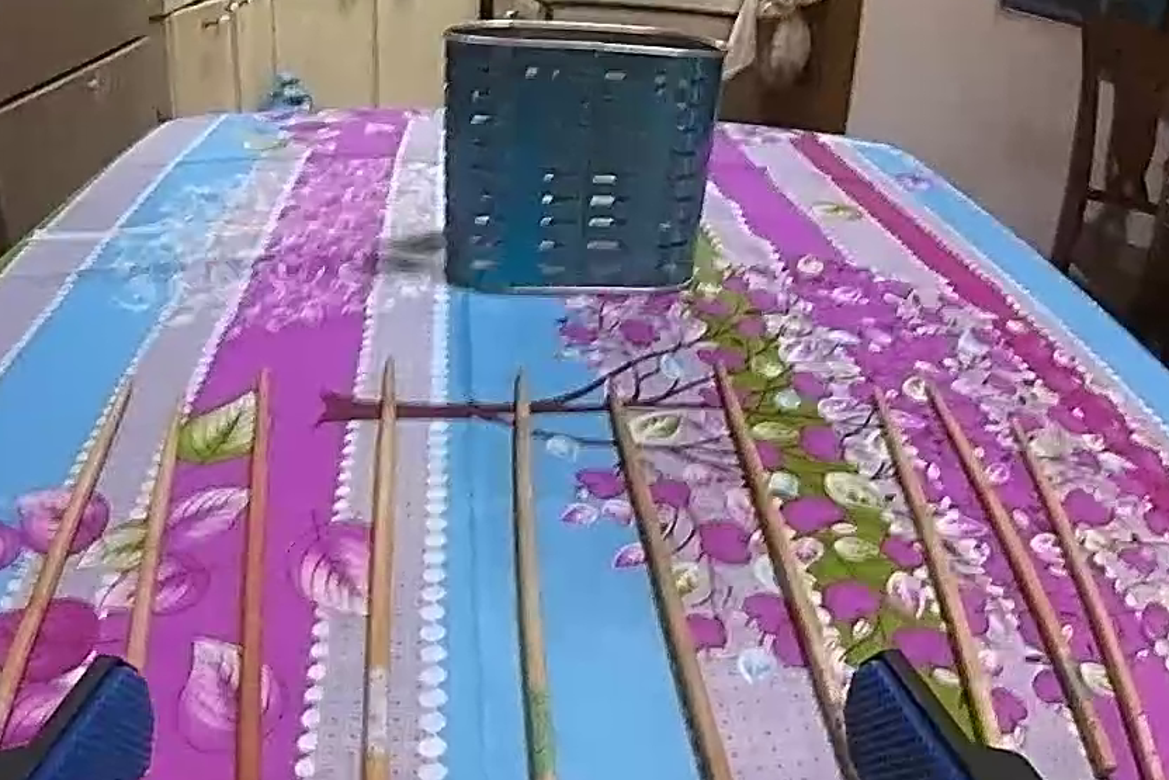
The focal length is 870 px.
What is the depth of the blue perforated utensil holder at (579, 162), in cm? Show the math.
True size ≈ 14.4 cm
Edge pixels: (445, 155), (709, 160)
Apparent size = √((709 - 445)² + (160 - 155)²) = 264 px
Depth = focal length · true size / apparent size = 870 · 14.4 / 264 = 47.5 cm
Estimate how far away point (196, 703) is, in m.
0.244
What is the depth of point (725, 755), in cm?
23.0
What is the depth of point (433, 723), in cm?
24.3
